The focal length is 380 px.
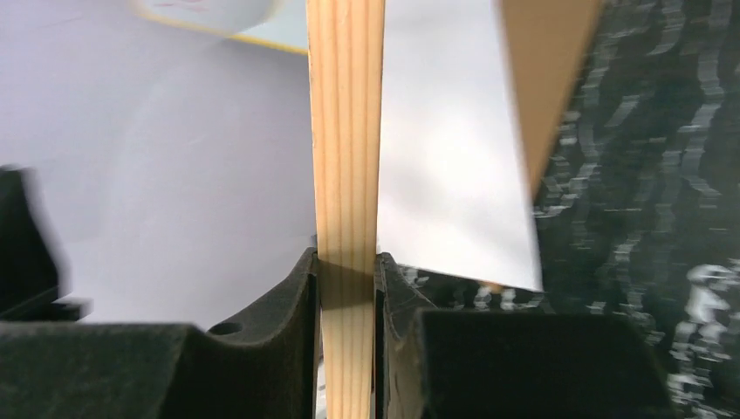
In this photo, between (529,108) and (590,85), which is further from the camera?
(529,108)

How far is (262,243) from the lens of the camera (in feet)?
2.505

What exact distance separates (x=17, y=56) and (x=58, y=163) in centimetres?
13.9

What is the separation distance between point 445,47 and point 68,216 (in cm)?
57.8

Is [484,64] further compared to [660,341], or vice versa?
[484,64]

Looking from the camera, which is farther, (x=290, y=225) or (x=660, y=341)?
(x=290, y=225)

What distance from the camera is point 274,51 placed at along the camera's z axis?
65.7 centimetres

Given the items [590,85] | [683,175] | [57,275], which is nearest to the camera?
[57,275]

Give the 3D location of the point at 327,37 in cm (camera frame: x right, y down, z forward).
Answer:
(-1.1, -4.5, 9.7)

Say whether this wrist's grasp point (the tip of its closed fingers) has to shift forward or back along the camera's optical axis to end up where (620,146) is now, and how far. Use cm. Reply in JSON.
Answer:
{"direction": "forward", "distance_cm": 16.0}

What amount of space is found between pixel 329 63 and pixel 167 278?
68.6 cm

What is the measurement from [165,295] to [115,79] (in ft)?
1.203

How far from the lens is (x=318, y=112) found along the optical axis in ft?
0.349

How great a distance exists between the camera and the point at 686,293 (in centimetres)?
30.0

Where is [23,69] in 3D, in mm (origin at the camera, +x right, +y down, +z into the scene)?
(-441, -183, 477)

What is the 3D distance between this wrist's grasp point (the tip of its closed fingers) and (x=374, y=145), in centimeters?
5.4

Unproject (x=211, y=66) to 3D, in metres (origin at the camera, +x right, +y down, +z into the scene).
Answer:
(-0.256, -0.236, 0.606)

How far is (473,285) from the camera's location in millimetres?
491

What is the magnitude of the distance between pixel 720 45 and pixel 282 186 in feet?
2.128

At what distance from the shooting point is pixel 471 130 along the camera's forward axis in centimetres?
42.5

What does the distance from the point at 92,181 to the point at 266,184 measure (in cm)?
27.4

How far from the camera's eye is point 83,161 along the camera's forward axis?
0.543 m

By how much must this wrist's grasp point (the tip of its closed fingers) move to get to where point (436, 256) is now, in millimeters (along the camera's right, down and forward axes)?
(100, 42, 379)

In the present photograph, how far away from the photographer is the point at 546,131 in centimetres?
35.5

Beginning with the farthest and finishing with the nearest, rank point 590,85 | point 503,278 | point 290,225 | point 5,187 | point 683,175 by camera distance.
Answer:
1. point 290,225
2. point 503,278
3. point 590,85
4. point 683,175
5. point 5,187

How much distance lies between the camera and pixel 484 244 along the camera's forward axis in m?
0.453

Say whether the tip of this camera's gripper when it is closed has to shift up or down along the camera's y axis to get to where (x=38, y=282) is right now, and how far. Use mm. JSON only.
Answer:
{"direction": "down", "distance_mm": 27}
